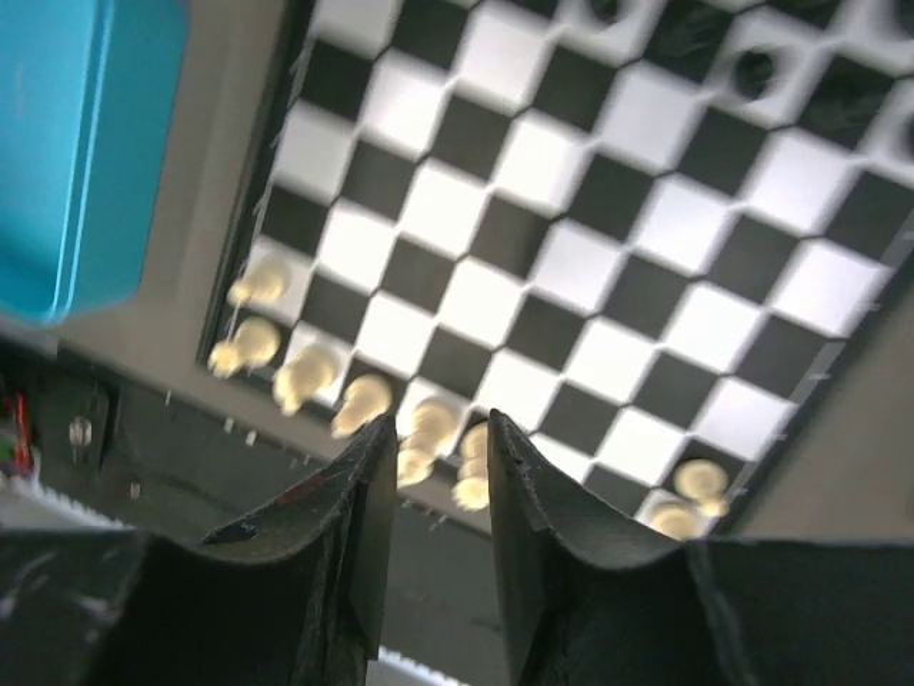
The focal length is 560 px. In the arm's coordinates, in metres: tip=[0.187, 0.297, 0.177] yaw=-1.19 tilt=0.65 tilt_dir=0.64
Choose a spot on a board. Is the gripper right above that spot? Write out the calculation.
Board: pixel (614, 225)
Where the gripper would land: (500, 321)
Offset right in the picture ≈ 0.052 m
Offset up in the picture ≈ 0.049 m
Picture right, in the arm's axes = (cos(yaw), sin(yaw)) = (cos(-1.19), sin(-1.19)) = (0.372, -0.928)
Picture up, in the arm's axes = (-sin(yaw), cos(yaw)) = (0.928, 0.372)
Move = offset right × picture right + offset up × picture up = 0.052 × (0.372, -0.928) + 0.049 × (0.928, 0.372) = (0.065, -0.030) m
New position = tip + move = (0.187, 0.297) + (0.065, -0.030) = (0.252, 0.267) m
Distance to move = √(0.065² + (-0.030)²) = 0.072 m
Lined up (within 0.02 m)? 0.072 ≥ 0.02, so no
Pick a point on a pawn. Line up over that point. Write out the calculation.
Pawn: pixel (312, 370)
Where the gripper would land: (500, 321)
Offset right in the picture ≈ -0.096 m
Offset up in the picture ≈ -0.027 m
Picture right, in the arm's axes = (cos(yaw), sin(yaw)) = (cos(-1.19), sin(-1.19)) = (0.372, -0.928)
Picture up, in the arm's axes = (-sin(yaw), cos(yaw)) = (0.928, 0.372)
Move = offset right × picture right + offset up × picture up = -0.096 × (0.372, -0.928) + (-0.027) × (0.928, 0.372) = (-0.061, 0.079) m
New position = tip + move = (0.187, 0.297) + (-0.061, 0.079) = (0.126, 0.376) m
Distance to move = √((-0.061)² + 0.079²) = 0.100 m
Lined up before moving (within 0.02 m)? 0.100 ≥ 0.02, so no
